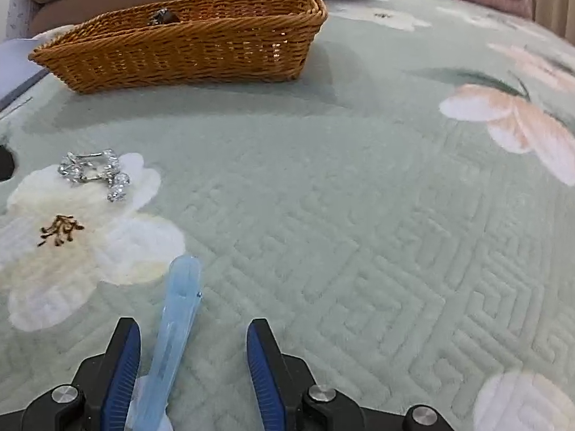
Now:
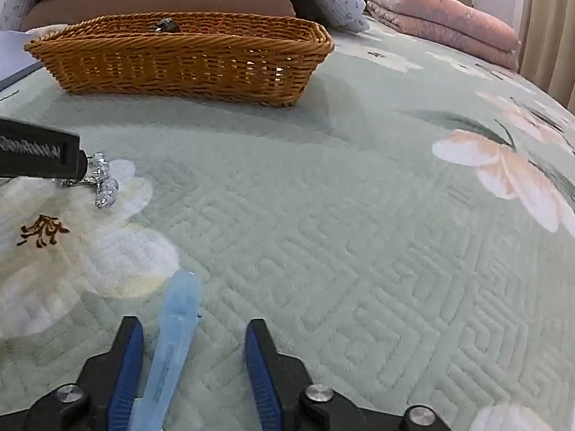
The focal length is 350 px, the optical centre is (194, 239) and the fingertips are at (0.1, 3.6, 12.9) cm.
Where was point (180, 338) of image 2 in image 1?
[183, 317]
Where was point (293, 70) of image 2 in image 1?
[290, 44]
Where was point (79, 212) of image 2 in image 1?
[93, 208]
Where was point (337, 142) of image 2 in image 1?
[341, 110]
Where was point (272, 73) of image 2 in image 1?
[270, 50]
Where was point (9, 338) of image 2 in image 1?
[34, 330]
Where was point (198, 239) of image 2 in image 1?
[205, 222]
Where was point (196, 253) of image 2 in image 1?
[202, 236]
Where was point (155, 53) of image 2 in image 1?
[153, 45]
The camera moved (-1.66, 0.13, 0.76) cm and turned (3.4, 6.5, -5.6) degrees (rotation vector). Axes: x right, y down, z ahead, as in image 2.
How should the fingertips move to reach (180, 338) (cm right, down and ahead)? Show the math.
In image 1: (183, 317)
Lens distortion: small
Corrected for the turn = (183, 317) rotated by (-3.4, -6.5, 5.6) degrees = (134, 337)
Disparity in x = 134 - 180 = -46 px
Pixels from centre = 134 - 194 = -60 px
Depth = (focal length * move right - pixels from centre * move ahead) / disparity = (350 * (-1.66) - (-60) * 0.76) / (-46) = (-581 - (-45.6)) / (-46) = -535.4 / (-46) = 11.6 cm
Right of the camera = (x - centre x) * depth / focal length = (180 - 194) * 11.6 / 350 = -0.5 cm
Down from the camera = (y - centre y) * depth / focal length = (338 - 239) * 11.6 / 350 = 3.3 cm
From the fingertips = (right, down, depth) - fingertips = (-0.5, 3.3, 11.6) - (0.1, 3.6, 12.9) = (-0.6, -0.3, -1.3) cm
Would closing now pinch that exact spot? yes
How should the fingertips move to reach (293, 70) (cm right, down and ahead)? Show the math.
In image 1: (290, 44)
Lens distortion: too large to triangulate
Depth by eye ≈ 23.9 cm
Right of the camera ≈ 7.6 cm
Down from the camera ≈ -13.0 cm
From the fingertips = (right, down, depth) - fingertips = (7.6, -13.0, 23.9) - (0.1, 3.6, 12.9) = (7.5, -16.6, 11.0) cm
Would closing now pinch that exact spot? no
